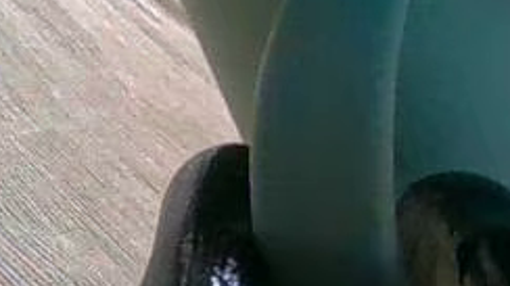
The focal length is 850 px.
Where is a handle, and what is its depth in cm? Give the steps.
Position in the image: (322, 140)
Opposite edges: (251, 173), (393, 170)
Size in pixels = √((393 - 251)² + (173 - 170)²) = 142 px
Physical size ≈ 1.3 cm
Distance = focal length · physical size / size in pixels = 850 · 1.3 / 142 = 7.8 cm
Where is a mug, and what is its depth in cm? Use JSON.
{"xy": [406, 15], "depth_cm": 7.8}
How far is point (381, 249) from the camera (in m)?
0.077
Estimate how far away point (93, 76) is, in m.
0.203
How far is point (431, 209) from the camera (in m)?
0.083
